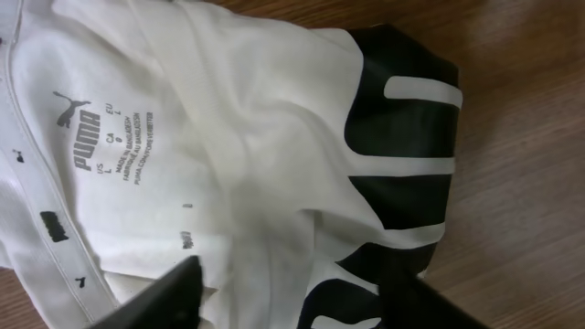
**What is the distance between the camera and pixel (x=559, y=188)?
A. 4.9 inches
B. 8.8 inches
C. 2.7 inches**
B

**Of pixel (x=483, y=47) and pixel (x=534, y=301), which lies nearer to the camera?
A. pixel (x=534, y=301)
B. pixel (x=483, y=47)**
B

**Please tell me the depth of pixel (x=461, y=257) as seen from the camera.
A. 8.5 inches
B. 4.2 inches**
A

**distance camera pixel (x=531, y=131)
A. 2.5 inches
B. 8.3 inches
C. 14.9 inches
D. 4.6 inches**
B

**Given 13 inches, is pixel (x=525, y=65) nearer the camera than that?
A. No
B. Yes**
B

